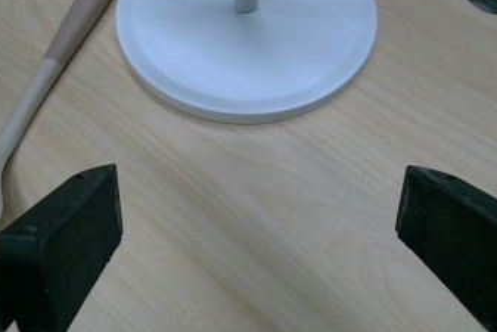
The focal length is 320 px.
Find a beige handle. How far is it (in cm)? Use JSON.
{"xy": [65, 47], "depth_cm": 24.2}
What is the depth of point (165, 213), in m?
0.201
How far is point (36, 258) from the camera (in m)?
0.061
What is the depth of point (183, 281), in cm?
18.5
